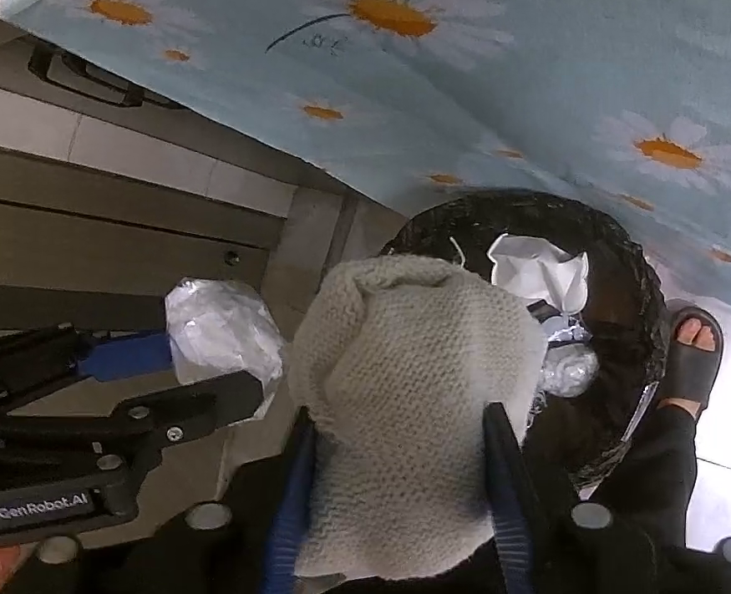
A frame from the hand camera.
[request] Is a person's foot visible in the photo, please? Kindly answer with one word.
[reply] Yes
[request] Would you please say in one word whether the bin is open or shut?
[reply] Open
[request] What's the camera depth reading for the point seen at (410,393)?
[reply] 11.3 cm
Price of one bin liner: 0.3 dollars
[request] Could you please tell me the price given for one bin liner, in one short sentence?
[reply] One bin liner costs 0.3 dollars.
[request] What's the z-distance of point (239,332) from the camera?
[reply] 18.8 cm
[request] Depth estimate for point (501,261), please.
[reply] 44.1 cm
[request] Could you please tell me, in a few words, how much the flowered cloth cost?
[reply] Can't tell from the photo
